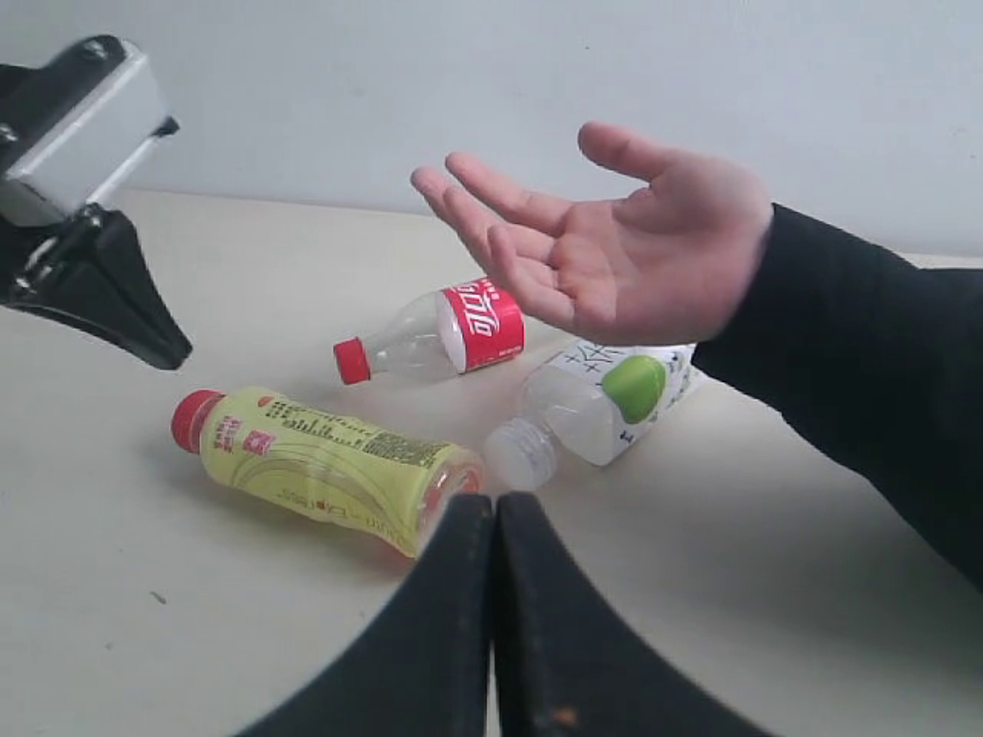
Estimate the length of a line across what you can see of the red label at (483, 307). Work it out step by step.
True size ≈ 6.2 cm
Edges: (476, 280), (498, 359)
Size in the image = √((498 - 476)² + (359 - 280)²) = 82 px
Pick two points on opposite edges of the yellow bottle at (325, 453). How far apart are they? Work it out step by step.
True size ≈ 5.8 cm
Edges: (302, 514), (340, 416)
Size in the image = √((340 - 302)² + (514 - 416)²) = 105 px
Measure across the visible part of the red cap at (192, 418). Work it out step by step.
True size ≈ 3.7 cm
Edges: (180, 446), (205, 390)
Size in the image = √((205 - 180)² + (446 - 390)²) = 61 px
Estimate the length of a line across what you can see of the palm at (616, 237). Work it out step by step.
True size ≈ 16.8 cm
Edges: (413, 176), (750, 278)
Size in the image = √((750 - 413)² + (278 - 176)²) = 352 px
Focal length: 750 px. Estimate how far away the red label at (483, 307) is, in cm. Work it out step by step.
Distance = focal length × true size / size in the image = 750 × 6.2 / 82 = 56.7 cm
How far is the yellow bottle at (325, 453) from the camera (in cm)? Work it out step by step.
Distance = focal length × true size / size in the image = 750 × 5.8 / 105 = 41.4 cm
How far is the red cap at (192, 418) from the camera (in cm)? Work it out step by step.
Distance = focal length × true size / size in the image = 750 × 3.7 / 61 = 45.5 cm
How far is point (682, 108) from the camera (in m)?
0.677
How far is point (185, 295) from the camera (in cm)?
70.5
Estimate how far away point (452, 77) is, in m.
0.730
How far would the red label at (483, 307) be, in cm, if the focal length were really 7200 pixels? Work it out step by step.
Distance = focal length × true size / size in the image = 7200 × 6.2 / 82 = 544.4 cm
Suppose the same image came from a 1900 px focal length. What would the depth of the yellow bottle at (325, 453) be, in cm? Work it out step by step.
Distance = focal length × true size / size in the image = 1900 × 5.8 / 105 = 105.0 cm
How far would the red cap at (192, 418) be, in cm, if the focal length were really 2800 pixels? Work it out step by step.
Distance = focal length × true size / size in the image = 2800 × 3.7 / 61 = 169.8 cm
